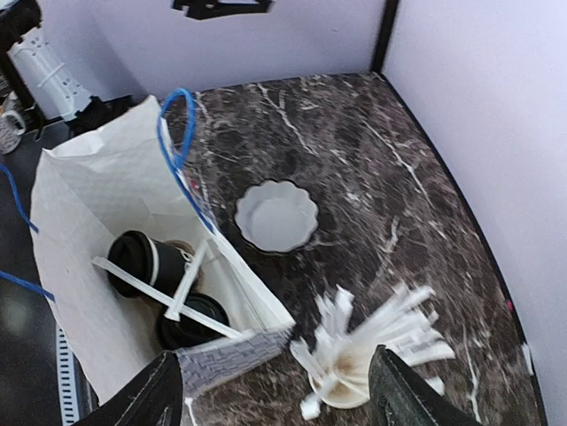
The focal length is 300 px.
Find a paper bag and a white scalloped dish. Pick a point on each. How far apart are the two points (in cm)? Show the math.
Paper bag: at (104, 184), depth ≈ 35.8 cm
White scalloped dish: at (276, 212), depth ≈ 53.5 cm
Difference in the image plane ≈ 23.1 cm
Depth difference = 53.5 − 35.8 = 17.7 cm
Straight-line distance = √(difference in the image plane² + depth difference²) = √(23.1² + 17.7²) = 29.1 cm
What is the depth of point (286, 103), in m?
0.702
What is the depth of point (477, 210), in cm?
54.8
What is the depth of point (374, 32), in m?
0.724
